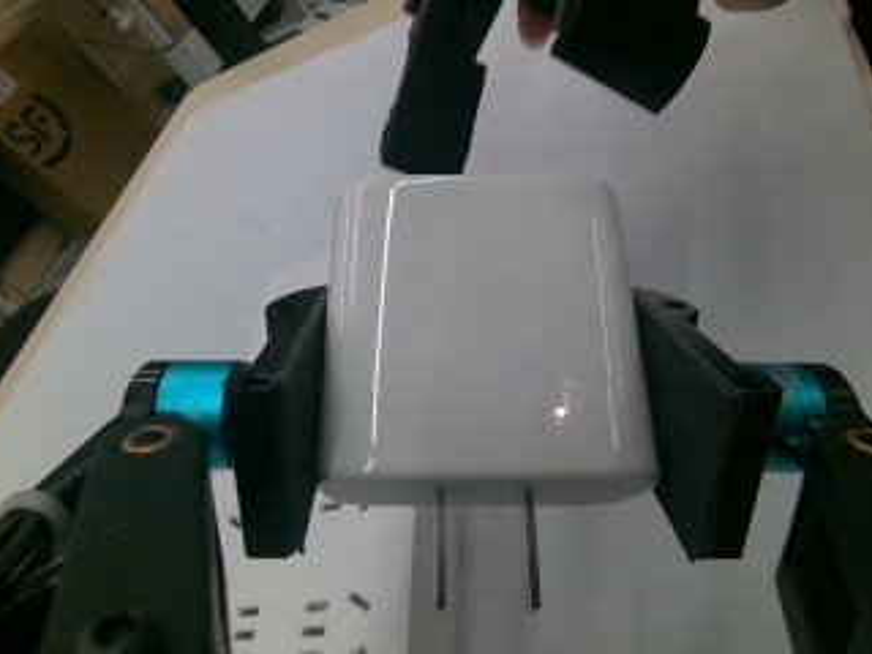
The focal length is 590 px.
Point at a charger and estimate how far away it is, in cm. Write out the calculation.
Position in the image: (478, 339)
Opposite edges: (328, 340), (636, 340)
Apparent size = 636 − 328 = 308 px
Actual size ≈ 4.1 cm
Depth = focal length × actual size ÷ apparent size = 590 × 4.1 ÷ 308 = 7.9 cm
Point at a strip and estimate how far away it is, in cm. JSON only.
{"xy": [301, 619], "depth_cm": 16.8}
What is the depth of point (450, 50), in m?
0.155
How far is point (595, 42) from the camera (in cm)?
14.3
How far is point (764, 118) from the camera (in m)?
0.231
